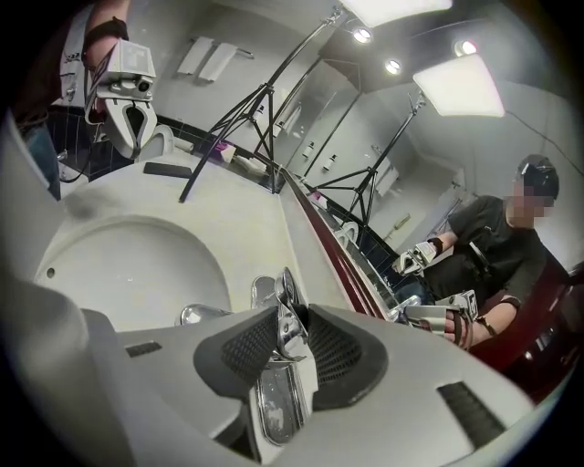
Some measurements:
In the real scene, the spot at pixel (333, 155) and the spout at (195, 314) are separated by 1.441 m, point to point.
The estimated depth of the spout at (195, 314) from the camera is 0.084 m.
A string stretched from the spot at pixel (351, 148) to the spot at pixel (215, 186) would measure 1.312 m.
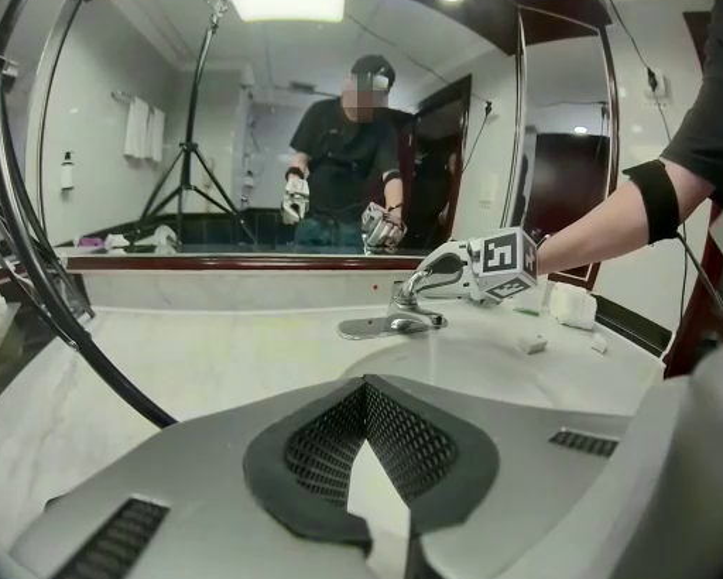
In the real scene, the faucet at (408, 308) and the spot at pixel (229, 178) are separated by 1.743 m, point to point.
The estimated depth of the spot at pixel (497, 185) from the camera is 0.882 m.
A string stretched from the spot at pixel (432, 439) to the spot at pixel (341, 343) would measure 0.344 m.
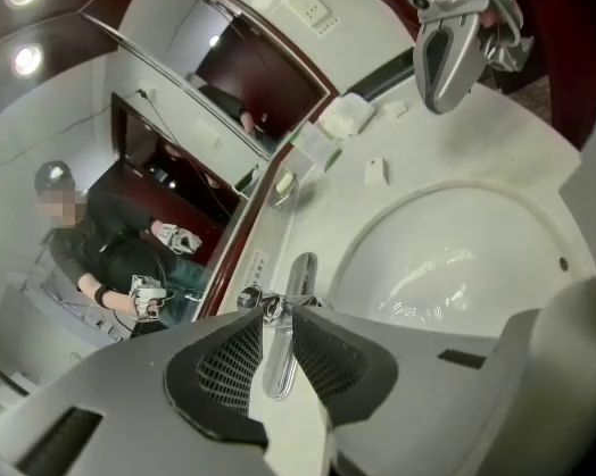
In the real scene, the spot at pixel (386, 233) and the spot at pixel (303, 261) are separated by 0.172 m, point to point.
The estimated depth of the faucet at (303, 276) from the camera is 0.337 m.
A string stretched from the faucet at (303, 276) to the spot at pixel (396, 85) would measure 0.720 m.
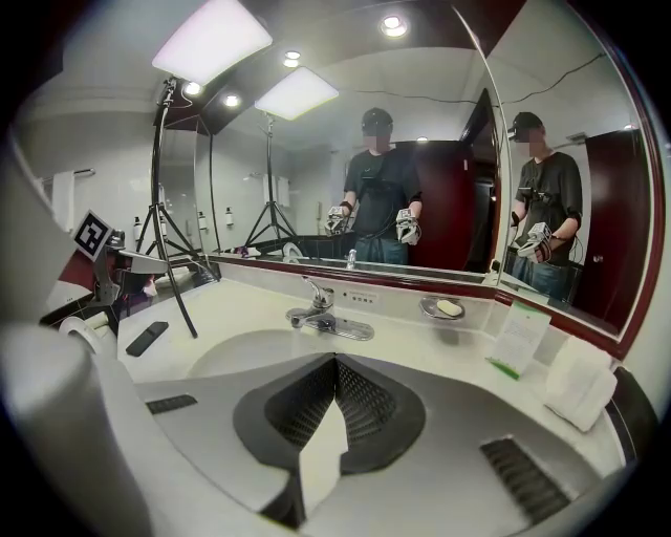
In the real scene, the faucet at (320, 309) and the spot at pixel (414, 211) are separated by 0.788 m, point to point.
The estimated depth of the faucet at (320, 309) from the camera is 0.386 m.
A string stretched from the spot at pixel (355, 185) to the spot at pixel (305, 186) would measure 1.154 m.
